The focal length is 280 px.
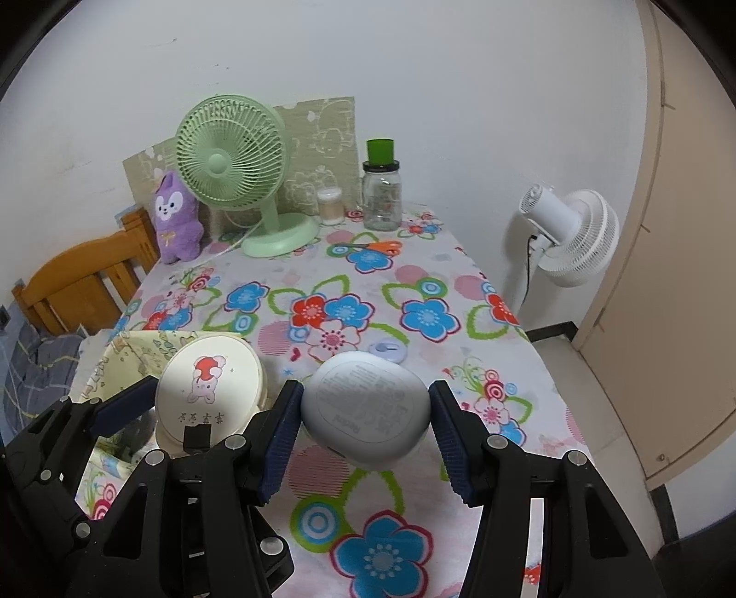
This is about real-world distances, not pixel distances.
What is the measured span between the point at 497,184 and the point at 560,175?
25.4 centimetres

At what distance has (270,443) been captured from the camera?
0.254 feet

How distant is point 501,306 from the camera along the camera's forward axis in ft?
1.276

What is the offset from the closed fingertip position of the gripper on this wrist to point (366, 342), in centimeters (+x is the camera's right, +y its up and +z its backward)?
(0.0, 0.2, -22.8)

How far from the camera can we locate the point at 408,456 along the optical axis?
99mm

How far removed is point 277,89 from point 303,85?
58mm

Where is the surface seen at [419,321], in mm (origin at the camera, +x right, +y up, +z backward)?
(72, -9, -377)

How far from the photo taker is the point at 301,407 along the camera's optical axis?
0.361ft

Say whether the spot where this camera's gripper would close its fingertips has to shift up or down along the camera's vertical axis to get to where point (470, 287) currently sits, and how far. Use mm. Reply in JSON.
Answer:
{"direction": "up", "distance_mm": 80}

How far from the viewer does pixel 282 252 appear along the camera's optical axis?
0.534m

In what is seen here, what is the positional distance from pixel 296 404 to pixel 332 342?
253mm

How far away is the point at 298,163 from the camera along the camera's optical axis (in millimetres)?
579

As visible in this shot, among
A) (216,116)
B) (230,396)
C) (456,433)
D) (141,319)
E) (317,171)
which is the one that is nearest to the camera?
(456,433)

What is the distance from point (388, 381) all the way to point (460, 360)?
240 mm

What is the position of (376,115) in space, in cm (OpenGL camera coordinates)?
(2.5, 45.1, -52.6)

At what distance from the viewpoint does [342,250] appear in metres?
0.526

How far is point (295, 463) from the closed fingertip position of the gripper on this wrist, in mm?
174

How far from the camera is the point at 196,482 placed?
61 mm

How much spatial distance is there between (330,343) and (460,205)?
57.2 centimetres

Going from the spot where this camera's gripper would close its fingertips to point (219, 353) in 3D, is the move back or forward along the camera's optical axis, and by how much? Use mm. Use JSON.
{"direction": "forward", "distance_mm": 22}

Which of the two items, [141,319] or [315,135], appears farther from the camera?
[315,135]

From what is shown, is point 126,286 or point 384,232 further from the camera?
point 126,286

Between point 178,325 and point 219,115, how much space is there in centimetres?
35.0

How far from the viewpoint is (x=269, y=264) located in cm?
51.0

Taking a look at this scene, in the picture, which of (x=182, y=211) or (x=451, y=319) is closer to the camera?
(x=451, y=319)

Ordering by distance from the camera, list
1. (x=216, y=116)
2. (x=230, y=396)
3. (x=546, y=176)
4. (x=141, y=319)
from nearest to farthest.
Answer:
(x=230, y=396)
(x=216, y=116)
(x=141, y=319)
(x=546, y=176)

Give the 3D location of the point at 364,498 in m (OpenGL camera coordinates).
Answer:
(-0.001, -0.166, -0.218)
